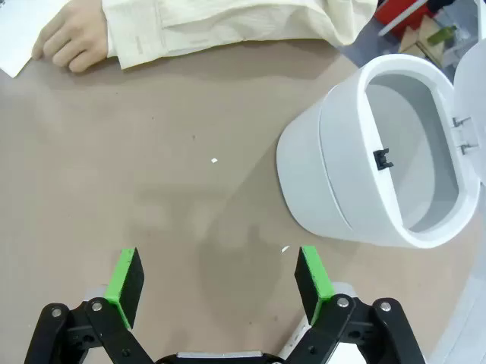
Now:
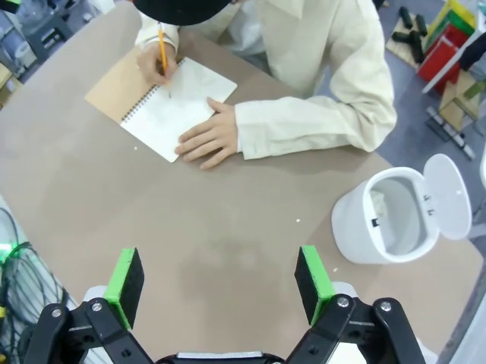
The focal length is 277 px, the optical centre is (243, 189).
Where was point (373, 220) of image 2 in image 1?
[379, 154]
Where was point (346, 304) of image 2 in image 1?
on the gripper
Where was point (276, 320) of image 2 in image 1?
[188, 339]
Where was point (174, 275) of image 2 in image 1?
[19, 266]
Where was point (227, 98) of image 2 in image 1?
out of view
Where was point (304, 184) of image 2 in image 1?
[228, 96]
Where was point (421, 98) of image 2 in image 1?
[377, 41]
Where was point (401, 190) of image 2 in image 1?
[406, 108]
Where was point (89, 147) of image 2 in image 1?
out of view
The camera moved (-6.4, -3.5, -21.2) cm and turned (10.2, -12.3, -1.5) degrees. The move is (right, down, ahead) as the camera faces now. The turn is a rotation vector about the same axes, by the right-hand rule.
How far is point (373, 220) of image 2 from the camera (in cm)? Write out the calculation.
Same point in image 1: (379, 154)
Lens distortion: too large to triangulate
Estimated depth ≈ 34.1 cm
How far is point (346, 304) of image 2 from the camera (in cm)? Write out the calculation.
Same point in image 1: it moves with the camera, so can't triangulate
Estimated depth ≈ 9.2 cm
